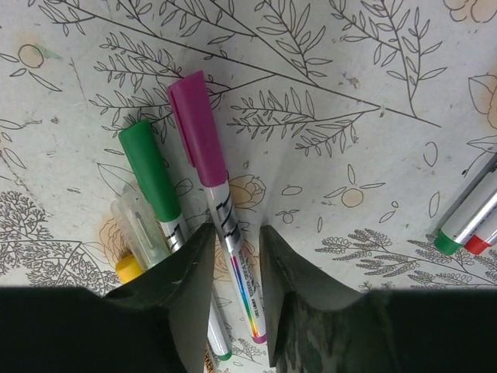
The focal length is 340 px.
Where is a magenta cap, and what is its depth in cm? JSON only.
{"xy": [188, 91], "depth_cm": 11.1}
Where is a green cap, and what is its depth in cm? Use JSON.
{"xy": [135, 136], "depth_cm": 11.8}
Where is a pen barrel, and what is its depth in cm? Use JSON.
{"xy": [222, 211], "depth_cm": 13.8}
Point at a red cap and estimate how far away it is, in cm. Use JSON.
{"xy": [476, 245], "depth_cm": 13.9}
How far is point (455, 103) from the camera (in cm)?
11.8
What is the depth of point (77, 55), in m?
0.115
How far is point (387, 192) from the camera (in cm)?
13.8
